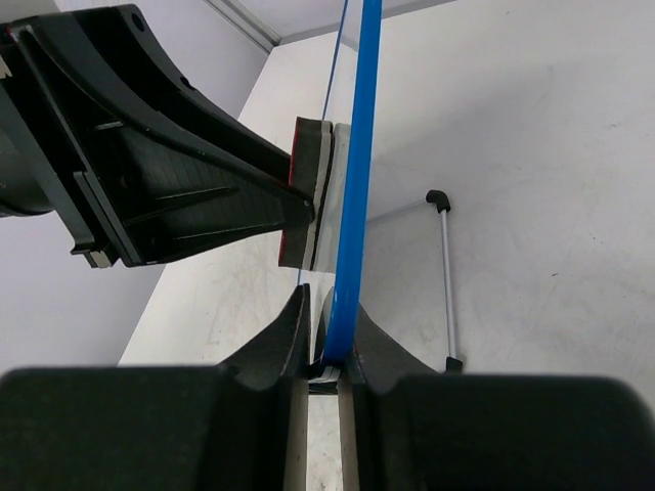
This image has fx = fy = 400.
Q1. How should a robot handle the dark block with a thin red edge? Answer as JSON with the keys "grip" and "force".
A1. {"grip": "hold it firmly by its back or sides", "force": "press lightly and evenly"}

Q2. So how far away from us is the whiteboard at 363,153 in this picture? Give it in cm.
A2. 9.6 centimeters.

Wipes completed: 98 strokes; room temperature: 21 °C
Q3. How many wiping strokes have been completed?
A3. 98 strokes

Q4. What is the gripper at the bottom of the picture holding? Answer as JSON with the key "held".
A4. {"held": "a thin panel with a blue edge"}

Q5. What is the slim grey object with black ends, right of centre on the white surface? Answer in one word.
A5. Rod

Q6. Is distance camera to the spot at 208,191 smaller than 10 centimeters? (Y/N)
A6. N.

